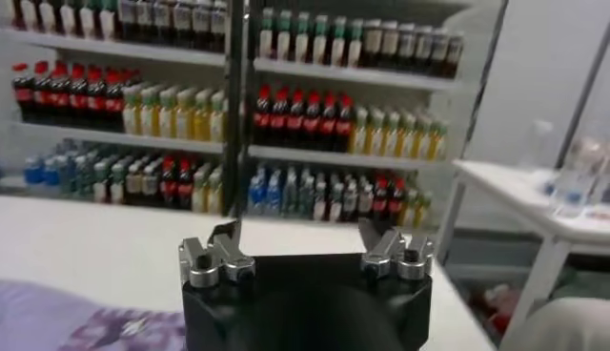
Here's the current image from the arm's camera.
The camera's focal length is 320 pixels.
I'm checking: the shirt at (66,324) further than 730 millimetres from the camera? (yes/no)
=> No
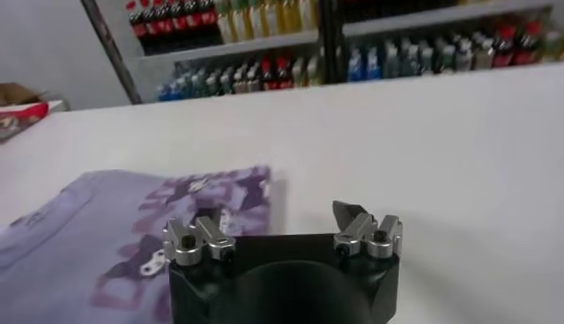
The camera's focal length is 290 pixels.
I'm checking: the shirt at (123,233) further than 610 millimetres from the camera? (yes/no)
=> No
